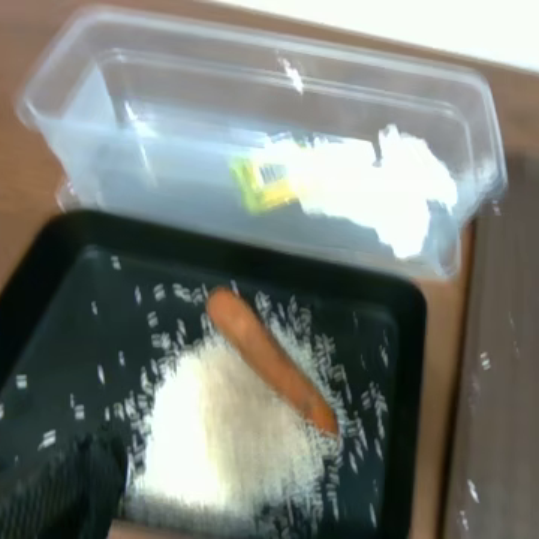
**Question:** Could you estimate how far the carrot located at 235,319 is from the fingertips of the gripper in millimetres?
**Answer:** 234 mm

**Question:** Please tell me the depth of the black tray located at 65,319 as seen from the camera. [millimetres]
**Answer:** 332 mm

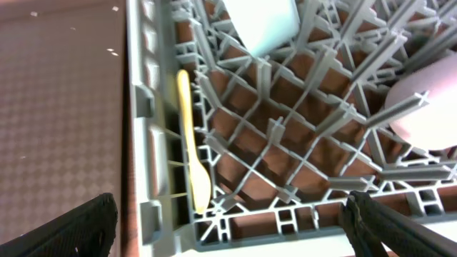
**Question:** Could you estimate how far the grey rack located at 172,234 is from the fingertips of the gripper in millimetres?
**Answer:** 126 mm

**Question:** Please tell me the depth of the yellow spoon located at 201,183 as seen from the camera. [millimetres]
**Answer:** 247 mm

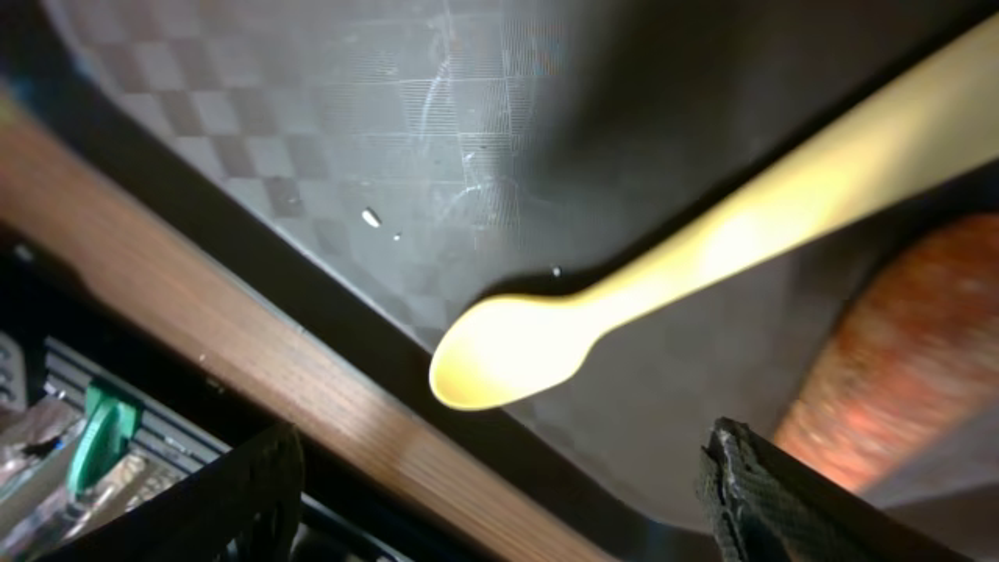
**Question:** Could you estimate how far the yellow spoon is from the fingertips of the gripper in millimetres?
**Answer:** 94 mm

